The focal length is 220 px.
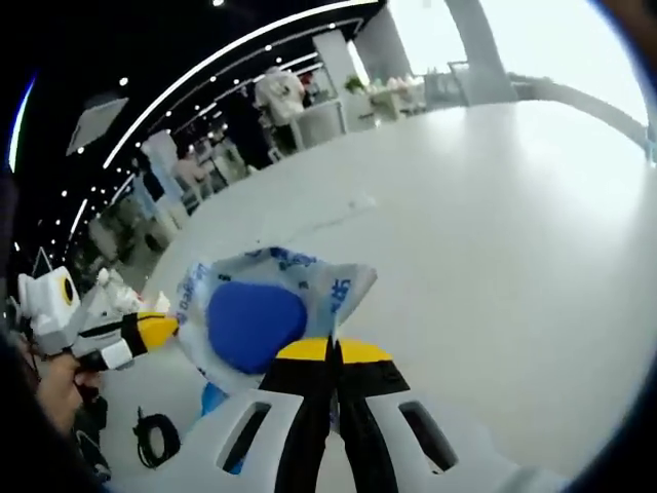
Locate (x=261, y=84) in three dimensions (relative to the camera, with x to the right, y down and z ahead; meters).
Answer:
(-0.783, -1.723, 1.829)

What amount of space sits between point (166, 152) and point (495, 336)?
209.98 inches

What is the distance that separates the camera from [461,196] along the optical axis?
0.300 metres

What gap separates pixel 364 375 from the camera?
7.2 centimetres

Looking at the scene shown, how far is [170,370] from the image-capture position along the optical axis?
0.230 m

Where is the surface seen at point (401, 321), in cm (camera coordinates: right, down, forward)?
(6.8, 7.9, 19.7)

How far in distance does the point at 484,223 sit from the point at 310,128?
1399 mm

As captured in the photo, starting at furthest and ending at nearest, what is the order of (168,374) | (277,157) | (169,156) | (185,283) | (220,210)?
(169,156) > (277,157) > (220,210) > (168,374) > (185,283)

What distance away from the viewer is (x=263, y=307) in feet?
0.486

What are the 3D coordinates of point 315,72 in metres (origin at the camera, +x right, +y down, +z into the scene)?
(-0.418, -4.137, 4.107)

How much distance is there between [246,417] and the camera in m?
0.046

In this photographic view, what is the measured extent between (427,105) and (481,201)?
2.171 meters

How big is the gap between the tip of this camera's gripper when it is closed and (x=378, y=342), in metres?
0.081

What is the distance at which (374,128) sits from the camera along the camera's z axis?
2.626 feet

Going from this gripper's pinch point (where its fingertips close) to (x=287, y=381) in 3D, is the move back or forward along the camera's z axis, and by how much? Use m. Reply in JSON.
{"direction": "back", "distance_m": 0.060}

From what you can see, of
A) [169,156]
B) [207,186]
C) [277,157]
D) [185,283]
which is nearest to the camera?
[185,283]

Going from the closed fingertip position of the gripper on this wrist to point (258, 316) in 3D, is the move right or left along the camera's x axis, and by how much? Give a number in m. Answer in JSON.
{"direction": "left", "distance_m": 0.066}

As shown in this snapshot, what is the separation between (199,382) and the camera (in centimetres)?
20.5

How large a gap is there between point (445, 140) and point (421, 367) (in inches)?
21.96

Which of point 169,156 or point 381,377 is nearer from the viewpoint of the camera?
point 381,377

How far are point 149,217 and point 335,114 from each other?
2335 millimetres

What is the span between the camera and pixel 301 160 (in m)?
0.768

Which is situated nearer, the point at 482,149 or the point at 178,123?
the point at 482,149

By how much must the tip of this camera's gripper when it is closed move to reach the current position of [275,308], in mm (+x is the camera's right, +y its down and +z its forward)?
(-51, -9, 16)

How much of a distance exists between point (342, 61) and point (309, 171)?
519.4 centimetres

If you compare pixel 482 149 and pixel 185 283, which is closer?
pixel 185 283

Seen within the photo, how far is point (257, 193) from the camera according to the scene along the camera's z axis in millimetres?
658
